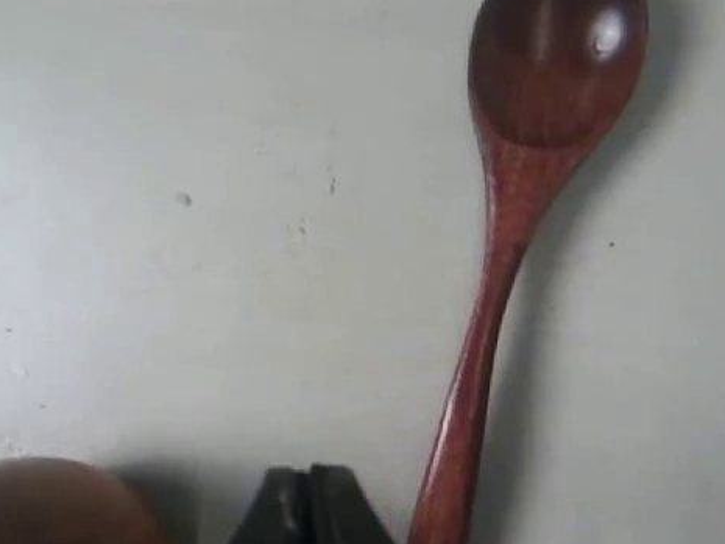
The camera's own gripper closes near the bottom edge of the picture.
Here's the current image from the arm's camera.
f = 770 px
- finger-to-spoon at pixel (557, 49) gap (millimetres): 126
